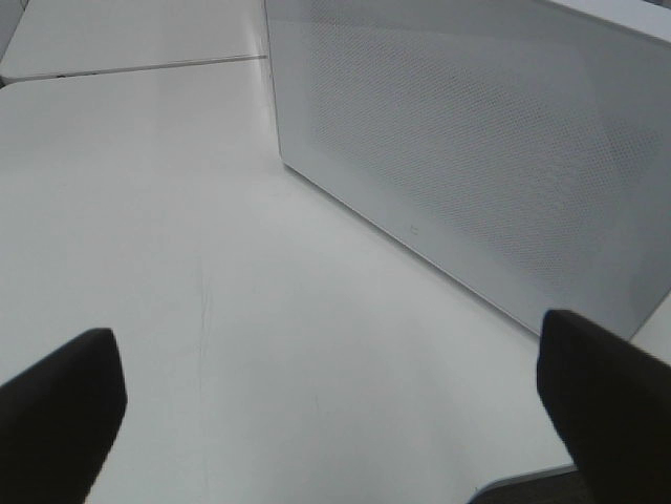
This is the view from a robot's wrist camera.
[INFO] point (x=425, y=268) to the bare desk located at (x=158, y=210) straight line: 26.6 cm.
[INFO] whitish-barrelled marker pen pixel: No whitish-barrelled marker pen visible.
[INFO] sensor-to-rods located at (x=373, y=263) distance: No rods in this image.
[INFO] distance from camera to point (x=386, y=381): 38.8 cm.
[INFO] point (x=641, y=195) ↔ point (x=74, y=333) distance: 41.2 cm.
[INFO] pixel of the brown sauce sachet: Not in this picture.
